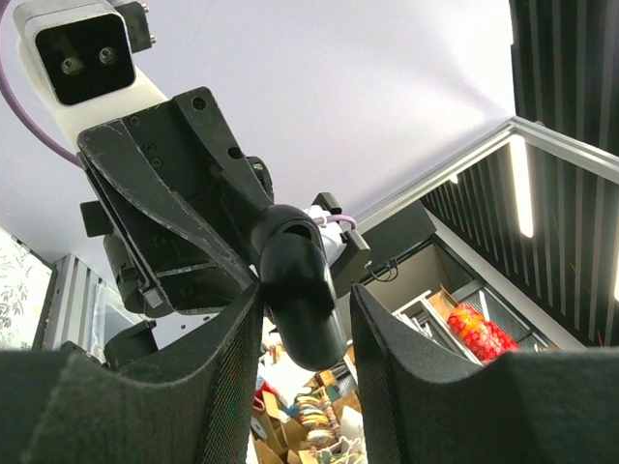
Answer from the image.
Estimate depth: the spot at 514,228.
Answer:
3.859 m, roughly.
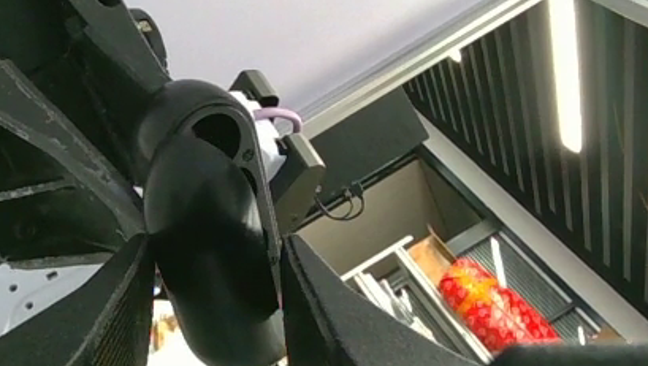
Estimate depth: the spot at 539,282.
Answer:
4.430 m, roughly.
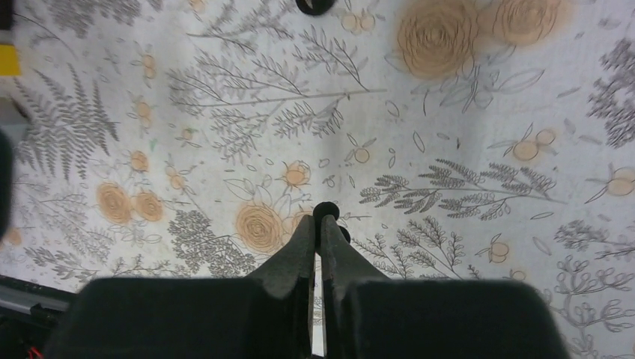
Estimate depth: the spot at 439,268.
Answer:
0.207 m, roughly.
